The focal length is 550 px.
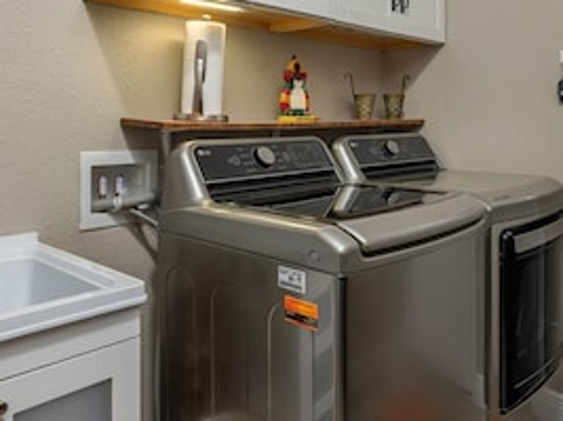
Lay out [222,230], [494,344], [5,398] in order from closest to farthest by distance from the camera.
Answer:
1. [5,398]
2. [222,230]
3. [494,344]

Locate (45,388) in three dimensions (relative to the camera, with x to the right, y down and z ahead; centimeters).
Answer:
(-44, 32, 110)

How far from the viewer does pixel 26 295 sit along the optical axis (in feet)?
4.82

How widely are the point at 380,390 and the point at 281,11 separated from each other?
116cm

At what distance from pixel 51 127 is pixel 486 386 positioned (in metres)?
1.43

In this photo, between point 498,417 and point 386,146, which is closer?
point 498,417

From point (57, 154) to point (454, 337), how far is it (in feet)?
3.91

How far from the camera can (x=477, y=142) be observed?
241 centimetres

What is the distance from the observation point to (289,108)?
2120 mm

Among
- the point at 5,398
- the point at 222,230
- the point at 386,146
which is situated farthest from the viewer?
the point at 386,146

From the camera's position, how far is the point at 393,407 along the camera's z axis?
133 cm

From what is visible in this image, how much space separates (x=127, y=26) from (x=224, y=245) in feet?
2.60

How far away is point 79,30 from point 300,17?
733 millimetres

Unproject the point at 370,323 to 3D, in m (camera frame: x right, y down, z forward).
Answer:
(0.19, 0.23, 1.24)

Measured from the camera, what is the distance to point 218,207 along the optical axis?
147 centimetres

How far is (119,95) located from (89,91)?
98 millimetres

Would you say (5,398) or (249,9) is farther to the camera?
(249,9)

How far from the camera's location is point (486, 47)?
91.4 inches

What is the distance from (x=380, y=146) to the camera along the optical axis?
224cm

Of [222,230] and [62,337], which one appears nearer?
[62,337]

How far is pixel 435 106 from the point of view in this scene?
8.32ft

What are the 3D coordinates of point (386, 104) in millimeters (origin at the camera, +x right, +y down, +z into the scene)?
(509, -526, 2623)

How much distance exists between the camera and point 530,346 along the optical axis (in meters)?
1.91
